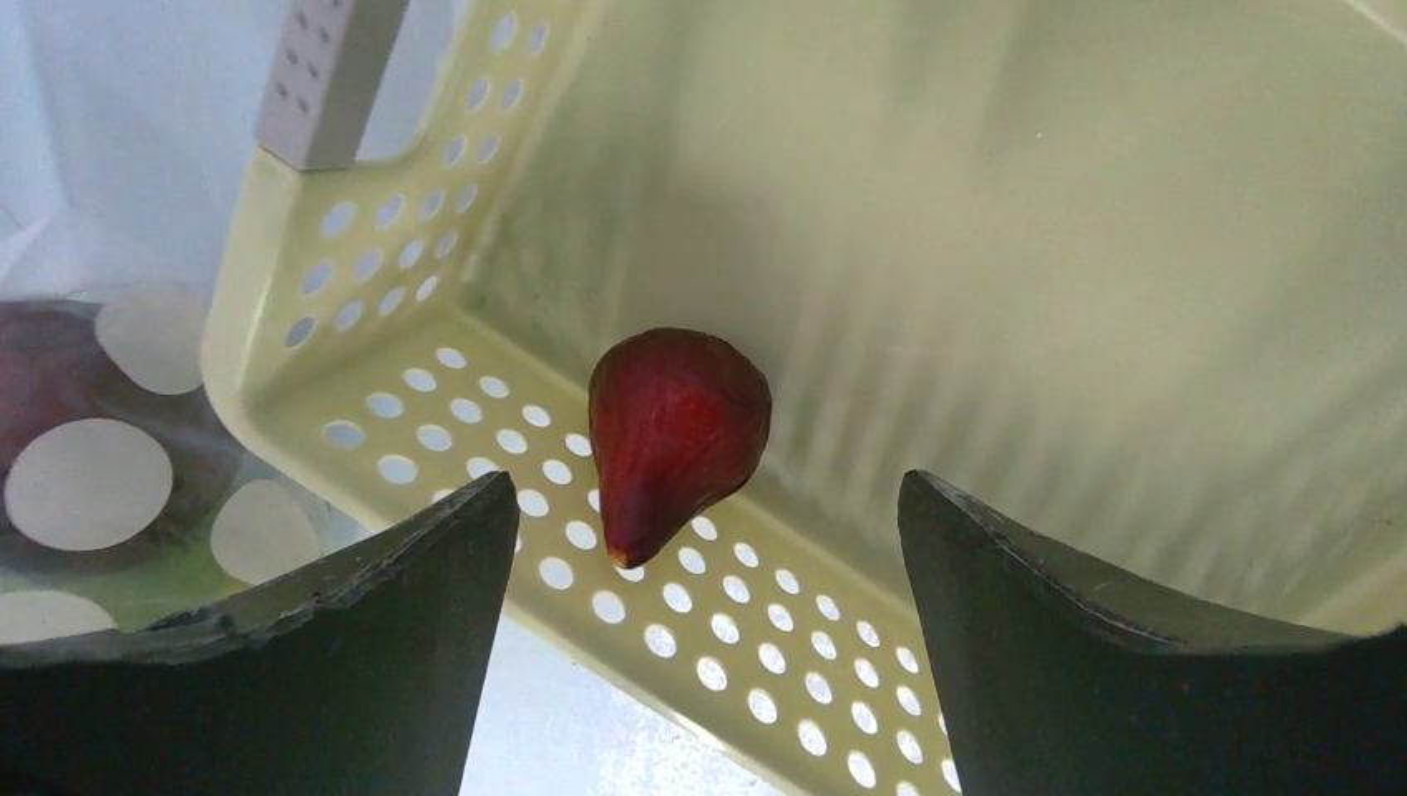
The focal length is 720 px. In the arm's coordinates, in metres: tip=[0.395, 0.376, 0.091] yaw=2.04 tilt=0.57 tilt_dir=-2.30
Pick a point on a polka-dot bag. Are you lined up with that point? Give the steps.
Polka-dot bag: at (100, 481)
Where the gripper would land: (735, 425)
Gap right in the image ≈ -0.135 m
Gap up in the image ≈ -0.005 m
Image right, in the arm's axes = (cos(yaw), sin(yaw)) = (cos(2.04), sin(2.04)) = (-0.452, 0.892)
Image up, in the arm's axes = (-sin(yaw), cos(yaw)) = (-0.892, -0.452)
Move = gap right * image right + gap up * image up = -0.135 * (-0.452, 0.892) + (-0.005) * (-0.892, -0.452) = (0.065, -0.118) m
Goal = tip + move = (0.395, 0.376) + (0.065, -0.118) = (0.460, 0.258) m
Length of the move = sqrt(0.065^2 + (-0.118)^2) = 0.135 m
Lined up (within 0.02 m)? 0.135 >= 0.02, so no
